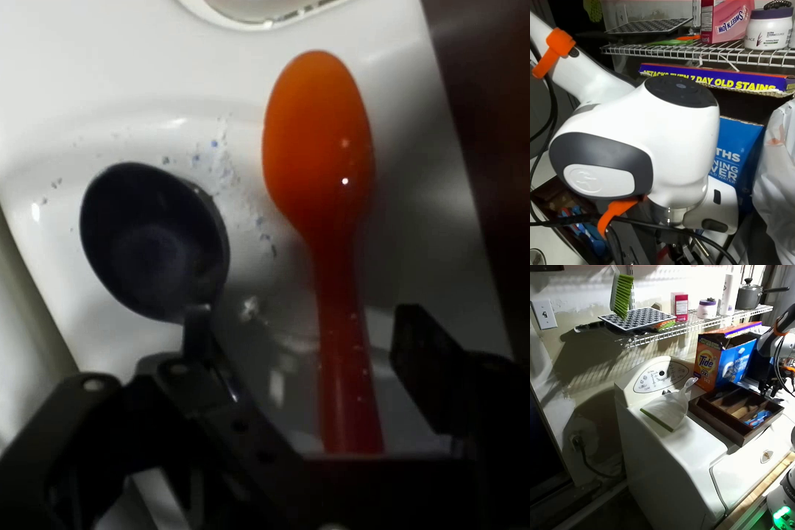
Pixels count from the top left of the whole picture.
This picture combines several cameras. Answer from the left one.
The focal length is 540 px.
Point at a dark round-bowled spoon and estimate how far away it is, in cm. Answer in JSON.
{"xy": [152, 243], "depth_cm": 15.5}
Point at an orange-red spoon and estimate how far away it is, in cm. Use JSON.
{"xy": [318, 140], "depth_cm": 14.9}
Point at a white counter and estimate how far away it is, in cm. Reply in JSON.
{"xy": [64, 67], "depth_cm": 16.8}
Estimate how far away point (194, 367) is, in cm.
12.4
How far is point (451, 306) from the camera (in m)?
0.179
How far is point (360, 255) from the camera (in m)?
0.172
